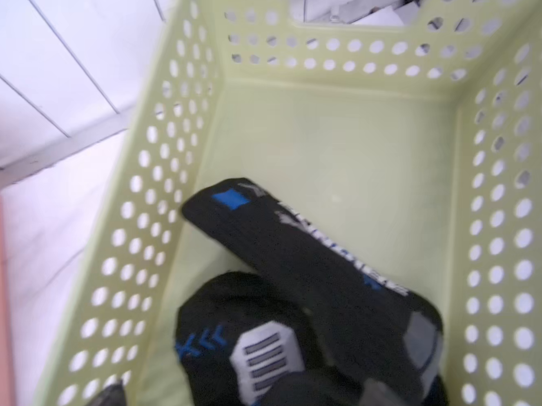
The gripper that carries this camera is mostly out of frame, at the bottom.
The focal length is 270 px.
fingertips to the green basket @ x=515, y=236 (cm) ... 15.1
